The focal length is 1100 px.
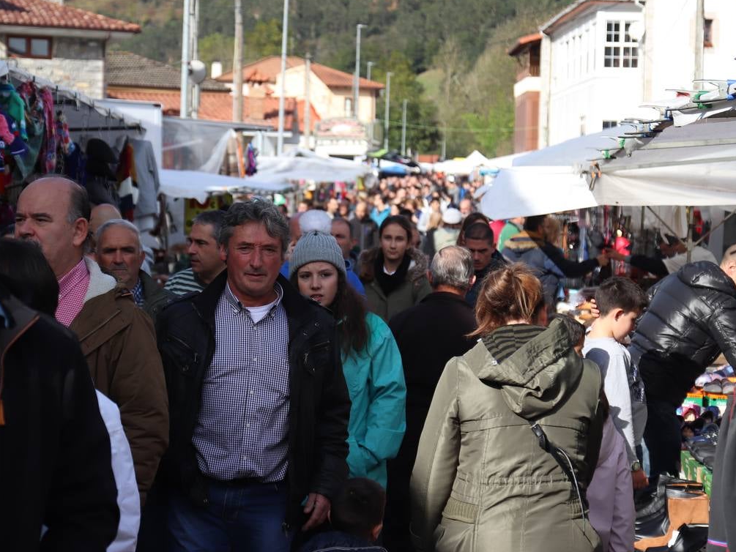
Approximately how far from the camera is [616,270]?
1168cm

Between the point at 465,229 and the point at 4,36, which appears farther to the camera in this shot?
the point at 4,36

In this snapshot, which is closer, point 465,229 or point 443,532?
point 443,532

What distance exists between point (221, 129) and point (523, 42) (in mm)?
44424

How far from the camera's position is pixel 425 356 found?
18.7ft

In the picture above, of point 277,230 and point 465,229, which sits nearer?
point 277,230

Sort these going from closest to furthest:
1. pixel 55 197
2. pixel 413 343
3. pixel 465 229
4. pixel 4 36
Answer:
1. pixel 55 197
2. pixel 413 343
3. pixel 465 229
4. pixel 4 36

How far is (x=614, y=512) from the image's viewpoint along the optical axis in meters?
4.30

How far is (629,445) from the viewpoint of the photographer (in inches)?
216

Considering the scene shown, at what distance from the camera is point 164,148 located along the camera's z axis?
16.1 meters

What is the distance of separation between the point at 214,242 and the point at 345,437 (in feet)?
7.55

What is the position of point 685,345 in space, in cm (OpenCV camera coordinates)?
(189, 42, 666)

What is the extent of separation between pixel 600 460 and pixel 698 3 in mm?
18790

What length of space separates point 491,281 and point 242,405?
1.04 metres

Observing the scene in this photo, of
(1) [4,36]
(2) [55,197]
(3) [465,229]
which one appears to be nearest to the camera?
(2) [55,197]

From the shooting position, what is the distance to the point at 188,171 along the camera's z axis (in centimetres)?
1570

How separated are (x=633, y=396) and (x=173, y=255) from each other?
297 inches

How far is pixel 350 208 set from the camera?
1345 inches

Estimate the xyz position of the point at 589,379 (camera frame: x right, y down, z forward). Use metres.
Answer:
(0.79, 0.37, 3.98)

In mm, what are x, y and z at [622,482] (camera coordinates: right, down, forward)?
(973, 790, 4289)

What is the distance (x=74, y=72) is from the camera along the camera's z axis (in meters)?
35.8

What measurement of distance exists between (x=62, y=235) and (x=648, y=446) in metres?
4.63

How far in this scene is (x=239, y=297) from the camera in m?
4.11
